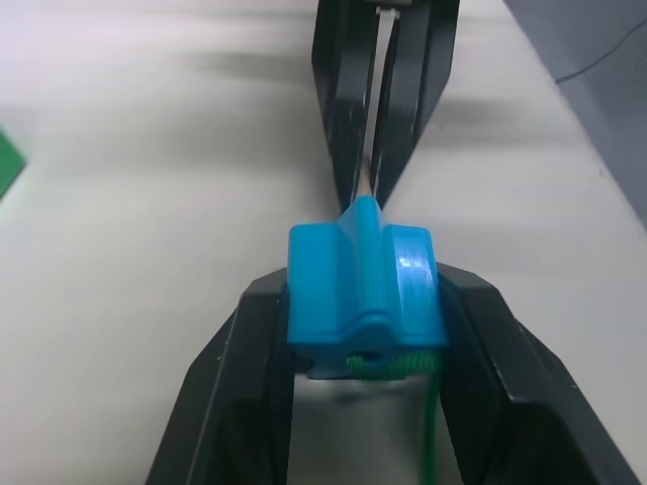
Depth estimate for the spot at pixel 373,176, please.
Roughly 110 millimetres.
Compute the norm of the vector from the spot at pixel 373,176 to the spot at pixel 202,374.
Roughly 69 millimetres.
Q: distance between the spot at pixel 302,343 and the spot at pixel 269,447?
Roughly 18 millimetres.
